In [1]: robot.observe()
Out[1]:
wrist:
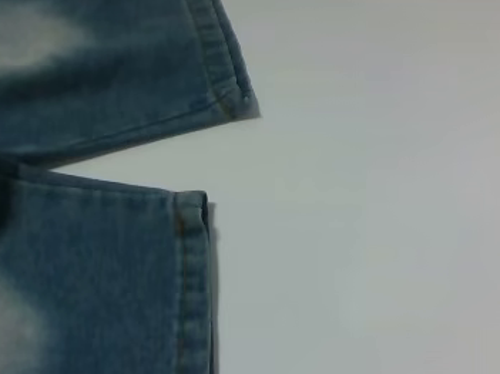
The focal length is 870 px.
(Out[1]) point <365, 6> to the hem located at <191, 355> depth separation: 21.1 centimetres
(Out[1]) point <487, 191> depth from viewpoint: 51.3 centimetres
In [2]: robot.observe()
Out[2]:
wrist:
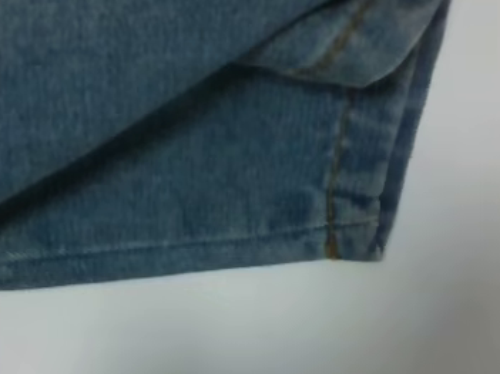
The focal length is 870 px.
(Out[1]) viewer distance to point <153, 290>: 43.8 centimetres
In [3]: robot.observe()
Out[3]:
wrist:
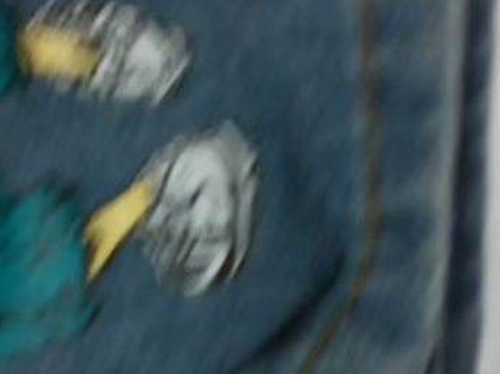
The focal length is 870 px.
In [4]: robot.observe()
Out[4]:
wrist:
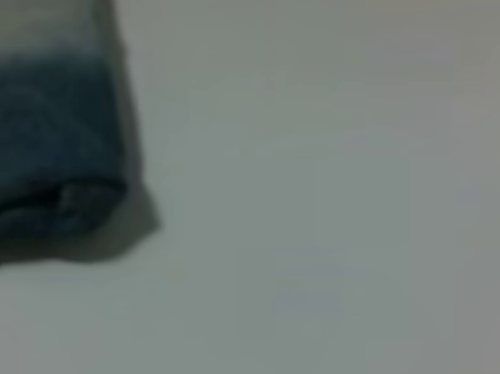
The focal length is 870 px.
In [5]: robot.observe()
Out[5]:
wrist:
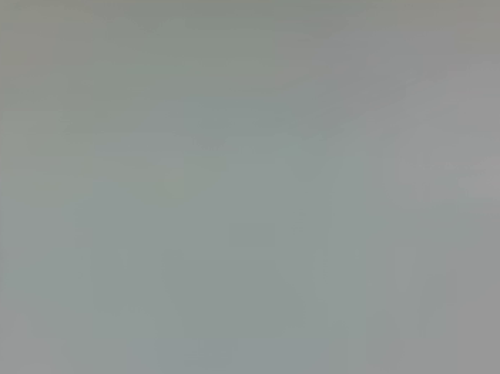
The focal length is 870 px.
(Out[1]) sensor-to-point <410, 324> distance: 44.5 centimetres
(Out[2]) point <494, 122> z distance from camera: 28.0 centimetres
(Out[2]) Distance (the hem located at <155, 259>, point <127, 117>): 6.0 centimetres
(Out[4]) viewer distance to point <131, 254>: 44.2 centimetres
